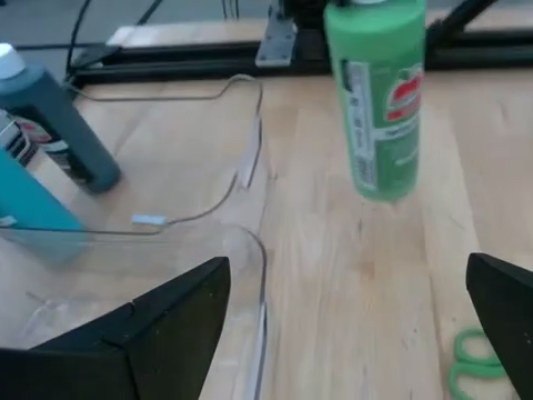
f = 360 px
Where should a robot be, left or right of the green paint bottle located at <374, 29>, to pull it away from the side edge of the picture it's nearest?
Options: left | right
left
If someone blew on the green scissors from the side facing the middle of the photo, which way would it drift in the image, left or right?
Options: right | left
right
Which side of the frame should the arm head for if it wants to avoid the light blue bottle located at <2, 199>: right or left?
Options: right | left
right
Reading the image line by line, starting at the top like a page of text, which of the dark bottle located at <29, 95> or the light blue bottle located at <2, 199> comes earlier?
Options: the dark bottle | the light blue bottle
the dark bottle
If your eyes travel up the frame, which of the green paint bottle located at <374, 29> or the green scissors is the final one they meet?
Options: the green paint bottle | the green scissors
the green paint bottle
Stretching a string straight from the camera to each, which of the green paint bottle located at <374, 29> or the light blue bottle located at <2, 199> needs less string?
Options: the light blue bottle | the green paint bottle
the green paint bottle
